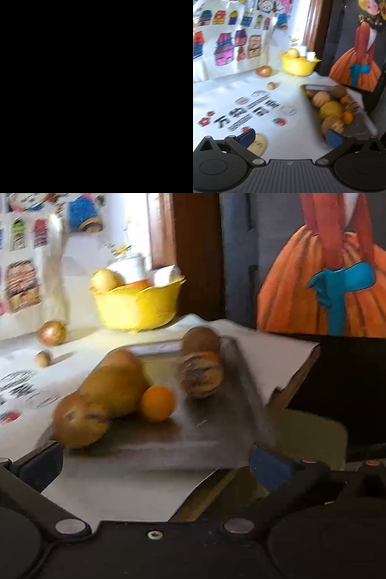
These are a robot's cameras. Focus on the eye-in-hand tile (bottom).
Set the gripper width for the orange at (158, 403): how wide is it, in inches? 1.3 in
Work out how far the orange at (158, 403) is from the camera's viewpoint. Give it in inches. 10.5 in
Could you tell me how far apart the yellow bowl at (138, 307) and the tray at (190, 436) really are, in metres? 0.357 m
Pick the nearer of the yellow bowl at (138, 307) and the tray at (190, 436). the tray
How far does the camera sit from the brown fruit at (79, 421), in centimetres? 23.3 cm
